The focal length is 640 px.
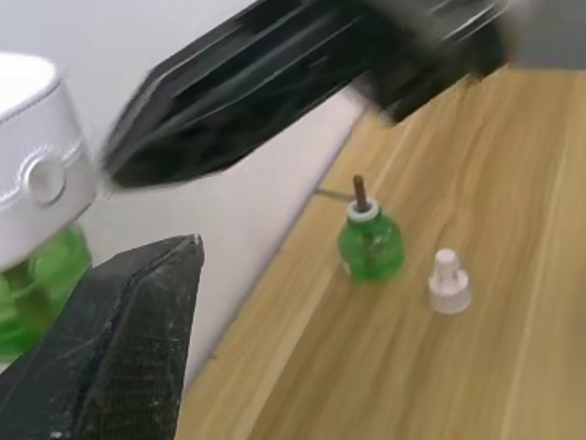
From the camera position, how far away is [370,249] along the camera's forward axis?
1.465 ft

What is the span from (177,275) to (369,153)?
1.651ft

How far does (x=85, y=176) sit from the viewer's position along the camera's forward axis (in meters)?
0.192

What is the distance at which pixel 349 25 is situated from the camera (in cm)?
15.6

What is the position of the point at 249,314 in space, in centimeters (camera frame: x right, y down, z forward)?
(-3.1, 6.7, 46.5)

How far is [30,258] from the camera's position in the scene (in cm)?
18.9

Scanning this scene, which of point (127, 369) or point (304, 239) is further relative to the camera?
point (304, 239)

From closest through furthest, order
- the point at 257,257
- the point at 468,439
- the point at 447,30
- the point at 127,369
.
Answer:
1. the point at 127,369
2. the point at 447,30
3. the point at 468,439
4. the point at 257,257

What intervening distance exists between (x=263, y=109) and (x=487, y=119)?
46.7cm

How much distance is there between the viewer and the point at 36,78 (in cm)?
18.1

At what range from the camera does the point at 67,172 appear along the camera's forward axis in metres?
0.186

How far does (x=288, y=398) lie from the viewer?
0.397 m

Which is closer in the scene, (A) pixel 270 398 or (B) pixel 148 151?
(B) pixel 148 151

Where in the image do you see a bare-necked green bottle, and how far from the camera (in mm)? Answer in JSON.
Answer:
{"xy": [367, 244], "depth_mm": 446}

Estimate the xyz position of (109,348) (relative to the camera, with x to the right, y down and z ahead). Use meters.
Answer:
(-0.019, 0.013, 0.070)

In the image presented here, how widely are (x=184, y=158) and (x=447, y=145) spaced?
1.428 ft

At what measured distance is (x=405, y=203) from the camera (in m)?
0.513

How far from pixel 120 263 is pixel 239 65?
83mm
